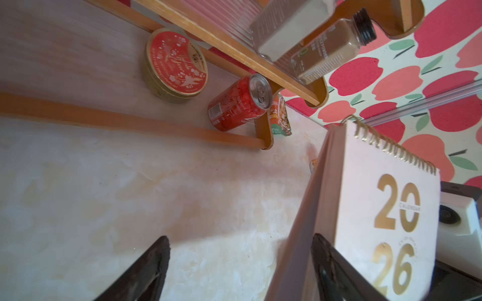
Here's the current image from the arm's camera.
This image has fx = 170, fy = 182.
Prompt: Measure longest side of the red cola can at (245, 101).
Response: 0.118 metres

